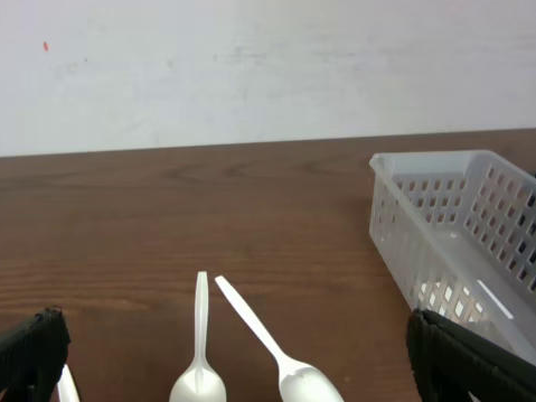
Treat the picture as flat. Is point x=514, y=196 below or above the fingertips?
above
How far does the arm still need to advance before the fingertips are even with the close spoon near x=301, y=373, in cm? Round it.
11 centimetres
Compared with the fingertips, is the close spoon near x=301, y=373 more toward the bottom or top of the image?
bottom
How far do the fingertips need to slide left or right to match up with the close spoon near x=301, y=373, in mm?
48 millimetres right
